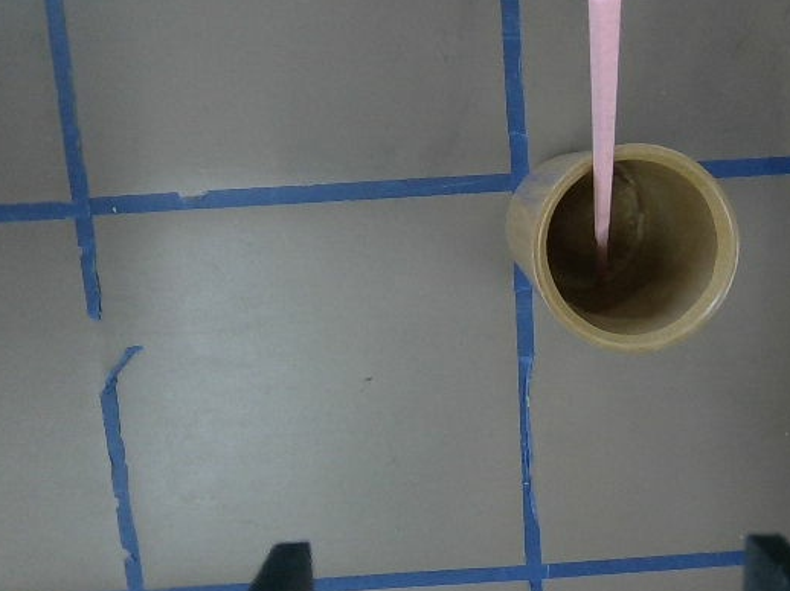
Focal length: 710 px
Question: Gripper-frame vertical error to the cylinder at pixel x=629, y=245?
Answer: 6.0 cm up.

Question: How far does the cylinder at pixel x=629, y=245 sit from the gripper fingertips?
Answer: 25.5 cm.

